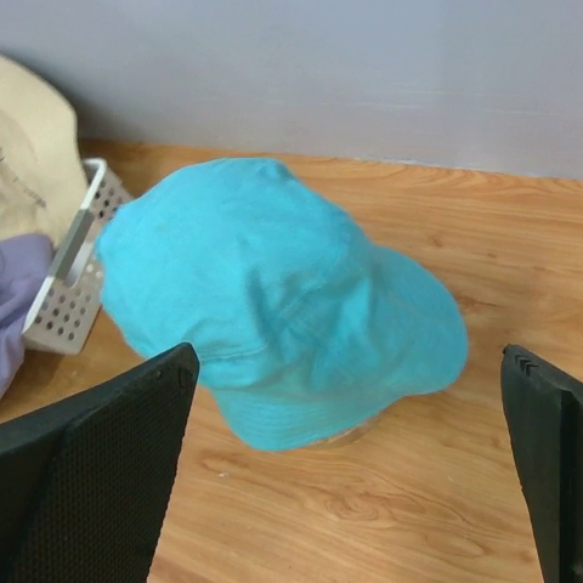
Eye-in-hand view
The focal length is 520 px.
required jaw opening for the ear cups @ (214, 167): Ear cups not visible.
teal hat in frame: Yes.
